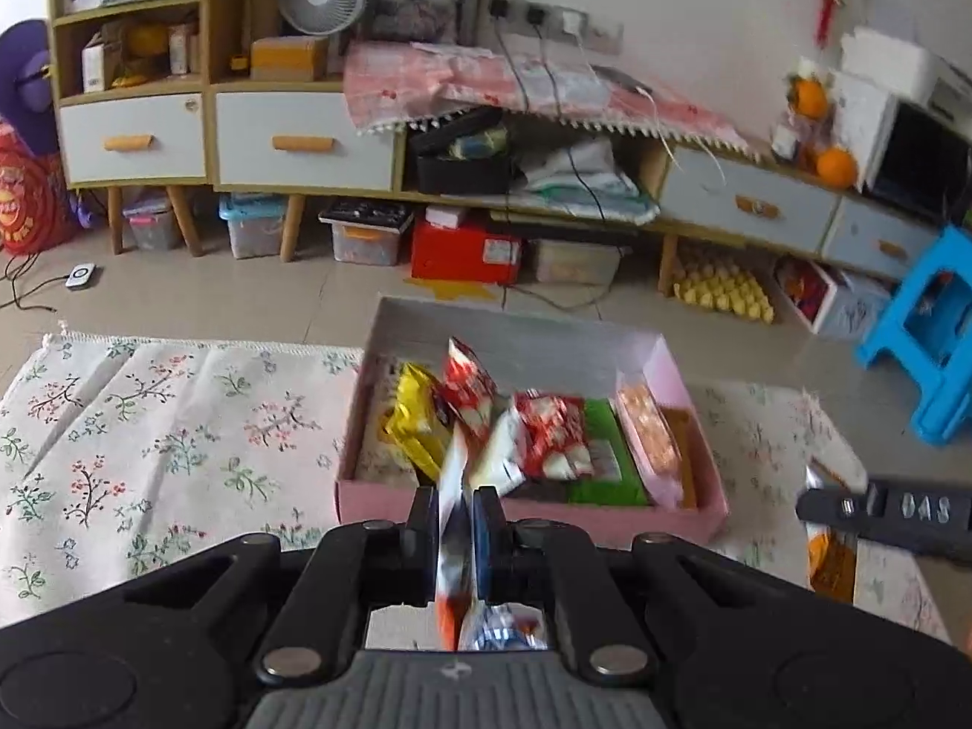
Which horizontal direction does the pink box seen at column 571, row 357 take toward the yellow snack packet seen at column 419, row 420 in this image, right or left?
left
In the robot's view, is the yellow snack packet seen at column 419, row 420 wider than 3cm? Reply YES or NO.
YES
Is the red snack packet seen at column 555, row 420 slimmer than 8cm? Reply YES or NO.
YES
